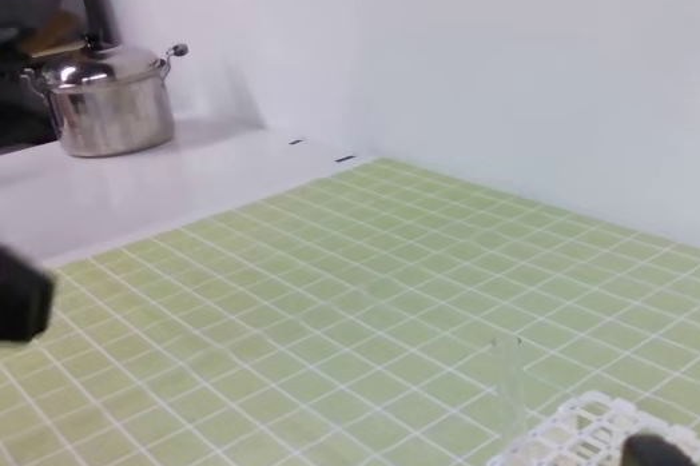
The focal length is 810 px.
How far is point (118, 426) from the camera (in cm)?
63.8
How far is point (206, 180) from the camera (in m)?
1.180
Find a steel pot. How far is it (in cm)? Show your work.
Position in the image: (104, 95)
Opposite edges: (97, 157), (107, 48)
Size in the image = √((107 − 97)² + (157 − 48)²) = 109 px
Real size ≈ 18.2 cm
Distance from the camera = focal length × real size ÷ size in the image = 810 × 18.2 ÷ 109 = 135.2 cm
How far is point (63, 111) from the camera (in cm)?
132.1
